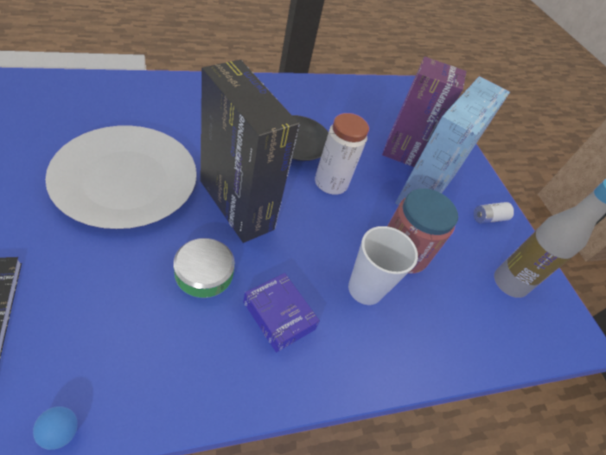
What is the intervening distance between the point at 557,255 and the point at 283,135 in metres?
0.425

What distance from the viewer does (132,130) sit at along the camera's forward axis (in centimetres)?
76.9

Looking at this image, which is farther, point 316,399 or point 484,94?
point 484,94

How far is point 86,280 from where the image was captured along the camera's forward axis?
0.597 meters

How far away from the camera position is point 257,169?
56.6 centimetres

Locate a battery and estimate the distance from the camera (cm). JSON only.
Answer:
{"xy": [493, 213], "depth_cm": 79.7}

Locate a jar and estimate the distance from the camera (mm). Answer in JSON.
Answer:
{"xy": [425, 222], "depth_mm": 628}

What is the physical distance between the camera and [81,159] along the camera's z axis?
2.350 feet

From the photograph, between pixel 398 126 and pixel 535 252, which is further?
pixel 398 126

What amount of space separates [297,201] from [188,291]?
257 mm

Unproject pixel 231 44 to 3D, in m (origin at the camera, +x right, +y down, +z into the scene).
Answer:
(-0.438, -1.111, 2.667)

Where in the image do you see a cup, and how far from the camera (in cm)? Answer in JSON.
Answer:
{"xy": [386, 256], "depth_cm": 65.4}

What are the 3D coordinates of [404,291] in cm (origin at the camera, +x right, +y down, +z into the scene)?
(15.8, 10.1, 69.0)

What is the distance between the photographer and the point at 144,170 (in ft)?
2.410

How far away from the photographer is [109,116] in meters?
0.805

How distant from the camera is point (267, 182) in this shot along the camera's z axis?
0.602 meters

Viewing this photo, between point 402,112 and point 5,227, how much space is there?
67.1 centimetres

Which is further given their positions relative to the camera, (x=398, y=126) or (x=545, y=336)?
(x=398, y=126)

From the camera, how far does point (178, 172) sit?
0.737m

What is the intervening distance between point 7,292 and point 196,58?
7.352 ft

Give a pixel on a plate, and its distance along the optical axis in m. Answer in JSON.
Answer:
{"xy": [120, 176], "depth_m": 0.716}
